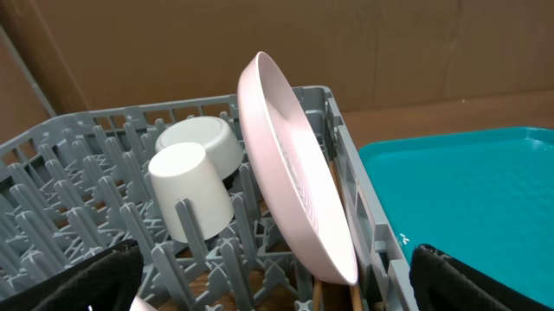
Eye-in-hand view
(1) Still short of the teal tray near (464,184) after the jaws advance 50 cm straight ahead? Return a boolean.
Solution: false
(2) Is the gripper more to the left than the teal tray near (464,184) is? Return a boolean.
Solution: true
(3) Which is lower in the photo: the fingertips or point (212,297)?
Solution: point (212,297)
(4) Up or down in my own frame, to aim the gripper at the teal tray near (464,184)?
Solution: down
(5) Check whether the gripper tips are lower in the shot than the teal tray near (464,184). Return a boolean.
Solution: true
